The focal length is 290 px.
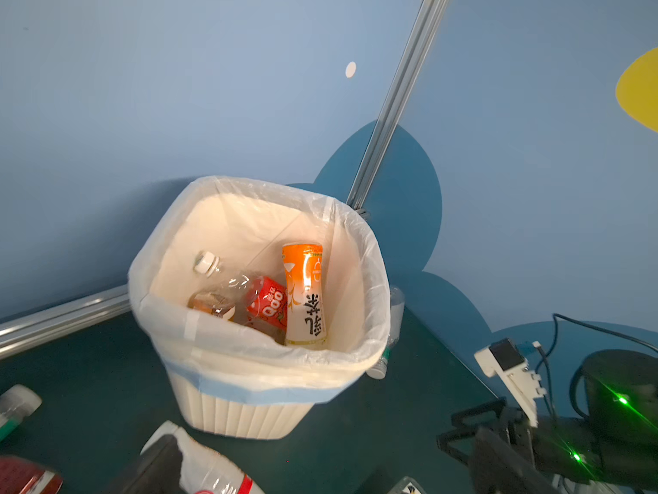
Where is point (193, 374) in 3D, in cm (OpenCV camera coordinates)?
(-12.3, 10.8, 25.1)

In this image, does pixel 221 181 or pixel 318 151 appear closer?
pixel 221 181

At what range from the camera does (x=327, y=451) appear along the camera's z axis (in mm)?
453

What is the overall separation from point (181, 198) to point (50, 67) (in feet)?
0.488

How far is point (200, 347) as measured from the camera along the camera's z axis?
0.223 metres

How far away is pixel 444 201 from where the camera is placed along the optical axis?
2.218 ft

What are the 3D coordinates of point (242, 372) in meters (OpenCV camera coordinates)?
(-0.074, 0.101, 0.239)

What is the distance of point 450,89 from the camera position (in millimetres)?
614

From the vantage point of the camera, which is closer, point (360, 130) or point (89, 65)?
point (89, 65)

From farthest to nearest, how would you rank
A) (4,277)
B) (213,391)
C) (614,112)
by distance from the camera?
(614,112) > (4,277) > (213,391)

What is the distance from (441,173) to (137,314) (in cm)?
63.0

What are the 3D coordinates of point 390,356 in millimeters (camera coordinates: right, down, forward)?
(138, 230, 631)

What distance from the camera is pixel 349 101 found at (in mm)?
597

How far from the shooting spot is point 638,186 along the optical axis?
1.531 ft

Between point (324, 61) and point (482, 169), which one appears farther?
point (482, 169)

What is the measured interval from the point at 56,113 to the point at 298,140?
0.346m

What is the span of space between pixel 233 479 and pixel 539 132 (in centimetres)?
70.2

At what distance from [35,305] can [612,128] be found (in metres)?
0.888

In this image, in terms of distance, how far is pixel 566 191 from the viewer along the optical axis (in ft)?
1.722

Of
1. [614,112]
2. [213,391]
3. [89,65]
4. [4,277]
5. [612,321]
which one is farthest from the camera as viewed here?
[612,321]

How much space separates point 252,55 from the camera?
410mm

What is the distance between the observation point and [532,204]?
0.563 metres

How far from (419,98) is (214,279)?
0.553m
